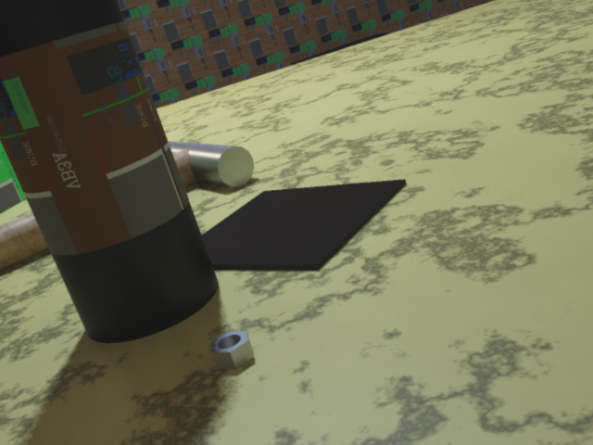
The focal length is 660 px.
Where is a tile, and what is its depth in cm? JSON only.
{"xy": [296, 226], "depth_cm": 32.2}
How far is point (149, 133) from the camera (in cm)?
25.3
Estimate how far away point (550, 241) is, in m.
0.24
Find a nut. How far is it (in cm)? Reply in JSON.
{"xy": [232, 349], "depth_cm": 21.7}
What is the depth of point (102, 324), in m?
0.26
